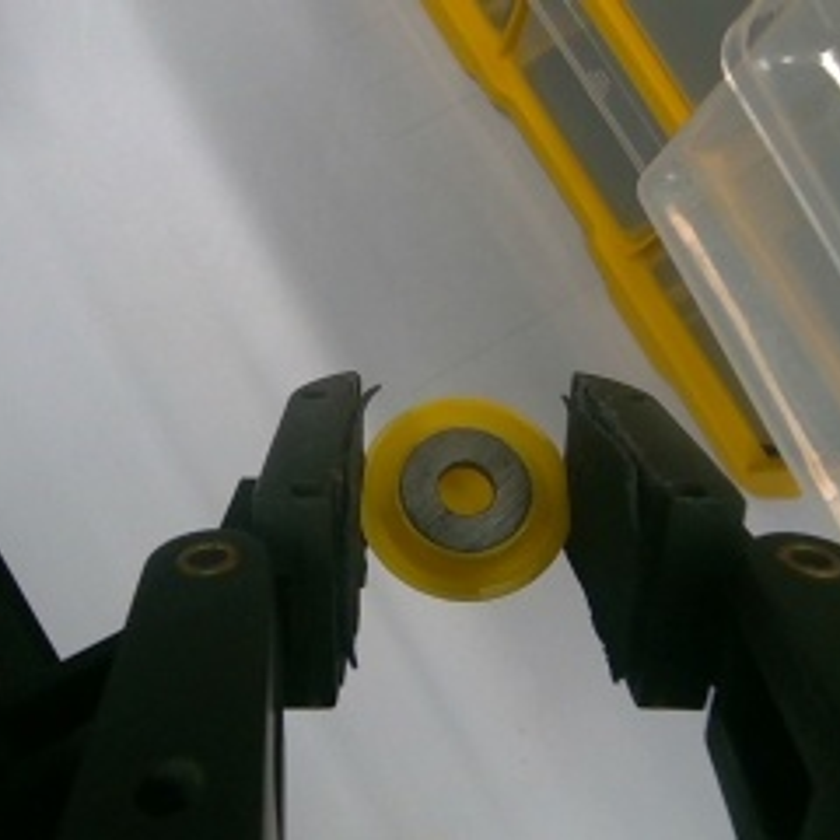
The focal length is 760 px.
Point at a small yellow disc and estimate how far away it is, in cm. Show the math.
Location: (502, 558)
Opposite edges: (365, 500), (565, 500)
Size in pixels = 565 - 365 = 200 px
Actual size ~ 2.3 cm
Depth = focal length * actual size / size in pixels = 760 * 2.3 / 200 = 8.7 cm
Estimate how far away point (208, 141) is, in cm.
39.2
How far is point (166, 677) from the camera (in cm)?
5.6
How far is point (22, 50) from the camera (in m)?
0.388
